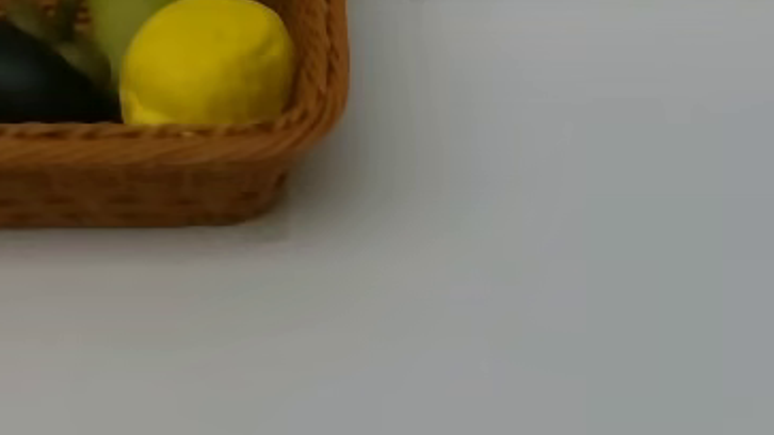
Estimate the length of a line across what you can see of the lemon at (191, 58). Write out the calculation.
True span ≈ 6.8 cm
Edge pixels: (124, 58), (295, 58)
Apparent span = 295 − 124 = 171 px
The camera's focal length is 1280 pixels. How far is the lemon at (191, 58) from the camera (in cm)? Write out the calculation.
Depth = focal length × true span ÷ apparent span = 1280 × 6.8 ÷ 171 = 50.9 cm
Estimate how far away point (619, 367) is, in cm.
49.7
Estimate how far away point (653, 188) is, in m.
0.572
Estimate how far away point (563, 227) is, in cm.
55.2
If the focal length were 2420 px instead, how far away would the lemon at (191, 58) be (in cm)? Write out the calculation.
Depth = focal length × true span ÷ apparent span = 2420 × 6.8 ÷ 171 = 96.2 cm
